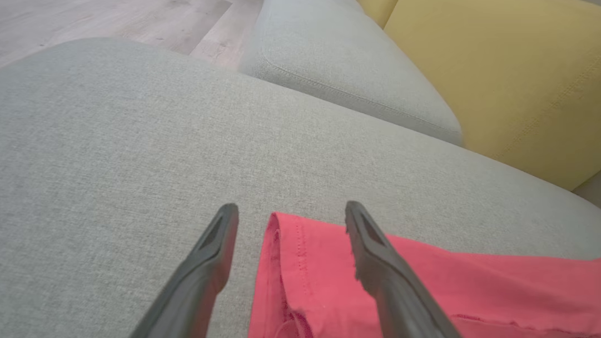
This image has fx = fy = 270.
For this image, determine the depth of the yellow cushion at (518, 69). Depth: 65.3 centimeters.
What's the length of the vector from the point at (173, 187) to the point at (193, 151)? 4.4 centimeters or so.
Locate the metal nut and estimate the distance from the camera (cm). There isn't a metal nut in this view.
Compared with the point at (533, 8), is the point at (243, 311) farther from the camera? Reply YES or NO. NO
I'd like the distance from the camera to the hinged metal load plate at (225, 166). The camera can't see the hinged metal load plate from here.
